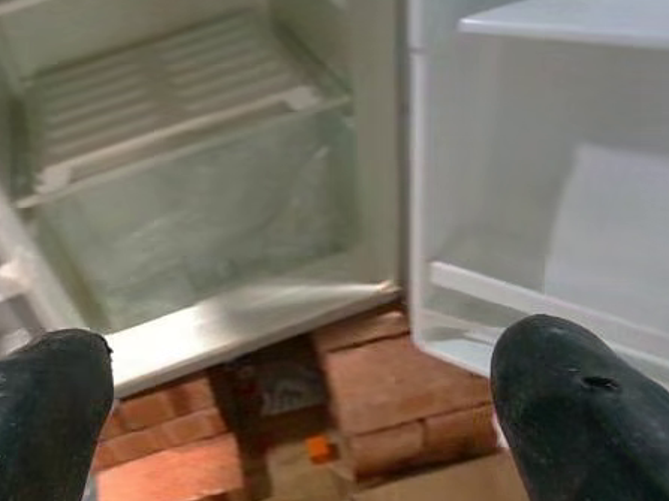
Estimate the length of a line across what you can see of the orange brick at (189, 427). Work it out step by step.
Actual span ≈ 8.8 cm
Endpoints: (163, 435), (222, 419)
Apparent span = √((222 − 163)² + (435 − 419)²) = 61 px
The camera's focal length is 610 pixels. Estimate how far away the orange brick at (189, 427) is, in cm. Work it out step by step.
Depth = focal length × actual span ÷ apparent span = 610 × 8.8 ÷ 61 = 88.0 cm
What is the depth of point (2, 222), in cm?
58.6
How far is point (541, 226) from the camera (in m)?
0.57
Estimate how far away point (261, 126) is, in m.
0.67
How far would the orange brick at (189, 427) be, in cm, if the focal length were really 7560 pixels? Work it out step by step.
Depth = focal length × actual span ÷ apparent span = 7560 × 8.8 ÷ 61 = 1090.6 cm
